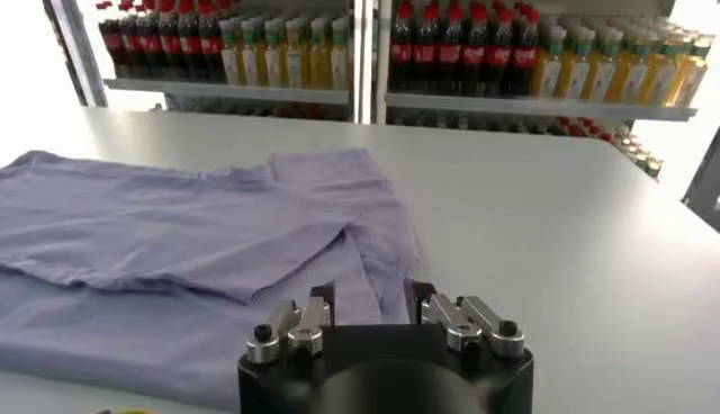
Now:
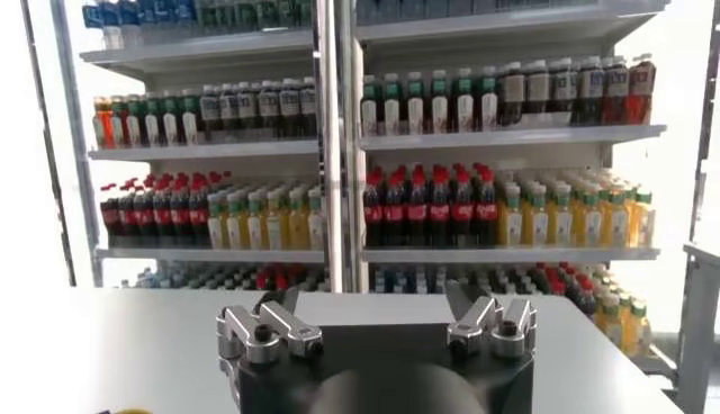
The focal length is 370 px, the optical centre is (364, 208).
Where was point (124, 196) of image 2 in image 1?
[124, 17]
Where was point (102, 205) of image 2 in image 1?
[101, 27]
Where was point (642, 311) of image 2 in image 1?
[656, 171]
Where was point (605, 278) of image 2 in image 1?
[626, 139]
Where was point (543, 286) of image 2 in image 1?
hidden
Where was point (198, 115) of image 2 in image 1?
out of view
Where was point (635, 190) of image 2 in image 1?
[692, 42]
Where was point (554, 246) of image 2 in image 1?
[586, 101]
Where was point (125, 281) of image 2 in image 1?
[139, 115]
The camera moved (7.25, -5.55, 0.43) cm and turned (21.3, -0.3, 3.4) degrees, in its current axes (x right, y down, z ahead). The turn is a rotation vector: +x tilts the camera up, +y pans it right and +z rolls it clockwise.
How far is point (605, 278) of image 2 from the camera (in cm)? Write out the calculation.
In image 1: (626, 139)
Lens distortion: small
Without the rotation = (626, 139) rotated by (-21.3, 0.3, -3.4) degrees = (627, 262)
Parallax in x = 627 - 605 = 22 px
Pixels from centre = 627 - 364 = 263 px
Depth = (focal length · move right - pixels from centre · move ahead) / parallax = (370 · 7.25 - 263 · 0.43) / 22 = (2682.5 - 113.09) / 22 = 2569.41 / 22 = 116.8 cm
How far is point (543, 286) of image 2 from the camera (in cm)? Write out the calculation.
In image 1: hidden, so can't triangulate
Depth ≈ 115.6 cm
